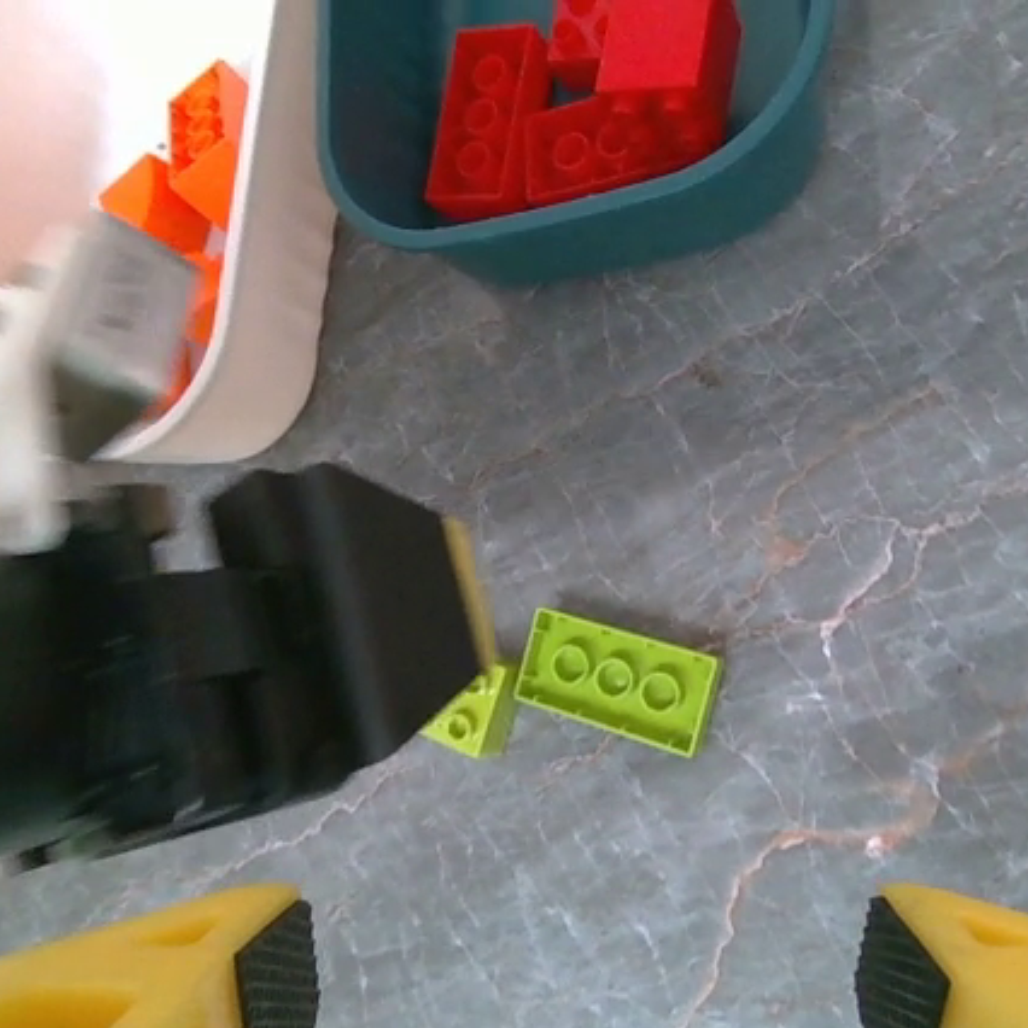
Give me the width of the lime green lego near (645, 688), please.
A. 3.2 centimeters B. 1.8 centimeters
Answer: A. 3.2 centimeters
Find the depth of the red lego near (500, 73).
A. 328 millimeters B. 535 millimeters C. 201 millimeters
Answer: A. 328 millimeters
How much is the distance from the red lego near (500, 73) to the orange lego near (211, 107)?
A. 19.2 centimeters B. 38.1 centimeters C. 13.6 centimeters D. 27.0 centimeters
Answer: C. 13.6 centimeters
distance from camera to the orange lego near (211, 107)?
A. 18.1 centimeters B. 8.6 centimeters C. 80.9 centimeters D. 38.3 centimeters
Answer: D. 38.3 centimeters
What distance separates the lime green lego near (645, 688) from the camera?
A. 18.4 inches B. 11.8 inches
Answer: B. 11.8 inches
